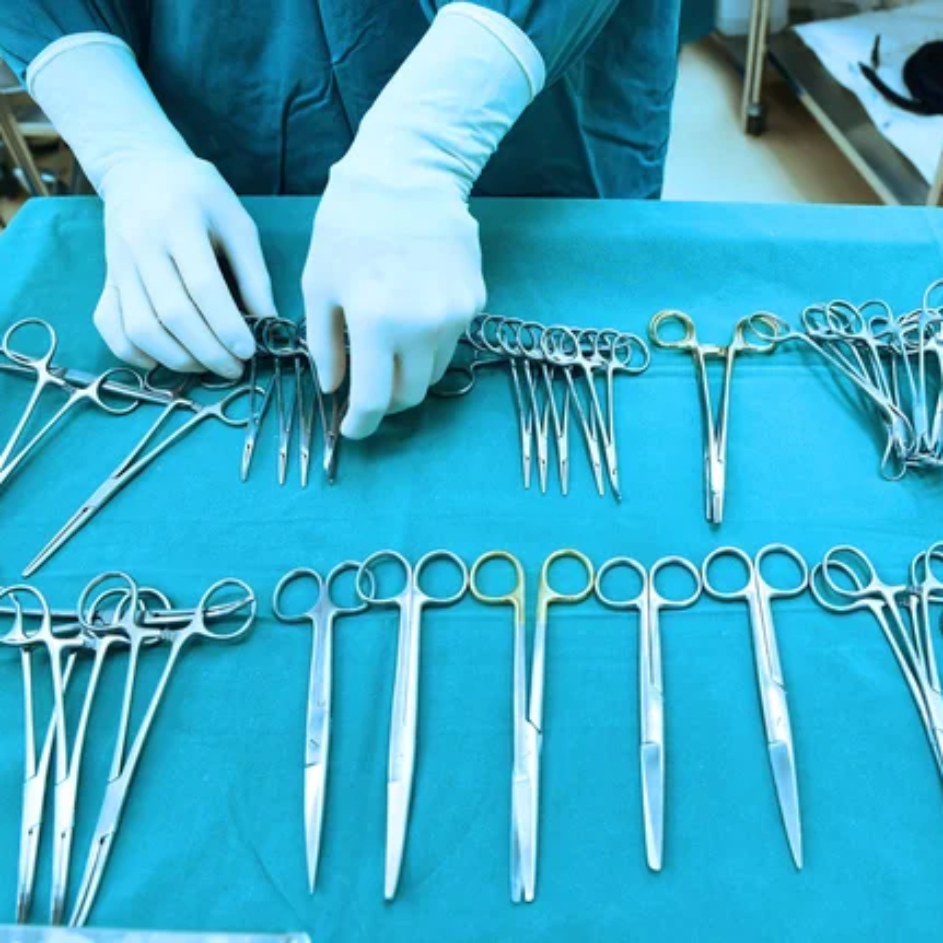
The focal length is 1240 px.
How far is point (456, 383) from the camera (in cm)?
76.2
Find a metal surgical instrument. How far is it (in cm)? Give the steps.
Pixel: (519, 725)
Opposite edges: (502, 550), (528, 900)
Apparent size = sqrt((528 - 502)^2 + (900 - 550)^2) = 351 px
True size ≈ 16.7 cm
Depth = focal length * true size / apparent size = 1240 * 16.7 / 351 = 59.0 cm
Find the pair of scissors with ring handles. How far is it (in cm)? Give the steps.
Pixel: (316, 692)
Opposite edges: (311, 889), (316, 574)
Apparent size = sqrt((316 - 311)^2 + (889 - 574)^2) = 315 px
True size ≈ 15.8 cm
Depth = focal length * true size / apparent size = 1240 * 15.8 / 315 = 62.2 cm
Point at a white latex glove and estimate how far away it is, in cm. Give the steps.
Pixel: (154, 217)
Opposite edges: (75, 38), (228, 375)
Apparent size = sqrt((228 - 75)^2 + (375 - 38)^2) = 370 px
True size ≈ 22.5 cm
Depth = focal length * true size / apparent size = 1240 * 22.5 / 370 = 75.4 cm
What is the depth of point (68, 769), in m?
0.610
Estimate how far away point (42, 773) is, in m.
0.607
